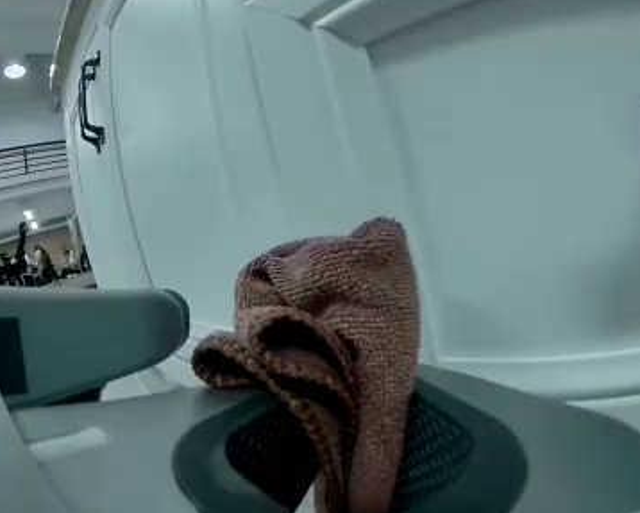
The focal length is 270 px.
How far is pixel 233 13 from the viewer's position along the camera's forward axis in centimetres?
10.2

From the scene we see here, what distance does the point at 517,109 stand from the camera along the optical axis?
0.189ft

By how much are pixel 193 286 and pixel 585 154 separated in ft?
0.77

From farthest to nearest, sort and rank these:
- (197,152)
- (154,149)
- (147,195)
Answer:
1. (147,195)
2. (154,149)
3. (197,152)

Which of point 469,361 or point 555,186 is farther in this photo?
point 469,361

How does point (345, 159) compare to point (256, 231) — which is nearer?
point (345, 159)

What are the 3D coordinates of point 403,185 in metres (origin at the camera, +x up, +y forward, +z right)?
(0.024, 0.086, 0.028)

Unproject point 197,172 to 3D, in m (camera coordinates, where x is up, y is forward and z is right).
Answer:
(0.050, 0.157, -0.076)

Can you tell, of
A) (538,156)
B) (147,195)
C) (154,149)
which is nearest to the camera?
(538,156)

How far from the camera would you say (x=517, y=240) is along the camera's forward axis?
0.07m

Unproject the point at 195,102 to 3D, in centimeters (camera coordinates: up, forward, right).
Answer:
(8.8, 14.1, -7.7)

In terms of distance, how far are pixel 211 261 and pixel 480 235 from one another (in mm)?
157

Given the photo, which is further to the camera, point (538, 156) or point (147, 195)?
point (147, 195)

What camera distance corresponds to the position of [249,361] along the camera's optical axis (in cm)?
8.1

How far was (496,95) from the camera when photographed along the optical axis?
0.195 ft

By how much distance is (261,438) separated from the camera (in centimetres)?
7.7

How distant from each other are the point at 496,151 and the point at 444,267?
0.04 metres

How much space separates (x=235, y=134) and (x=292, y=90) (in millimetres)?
44

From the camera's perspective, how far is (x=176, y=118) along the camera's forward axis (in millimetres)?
160

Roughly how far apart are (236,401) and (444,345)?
8.0cm

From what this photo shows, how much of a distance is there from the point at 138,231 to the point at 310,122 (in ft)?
0.79

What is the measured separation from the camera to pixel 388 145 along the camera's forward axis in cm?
8.3

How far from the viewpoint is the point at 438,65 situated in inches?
2.58
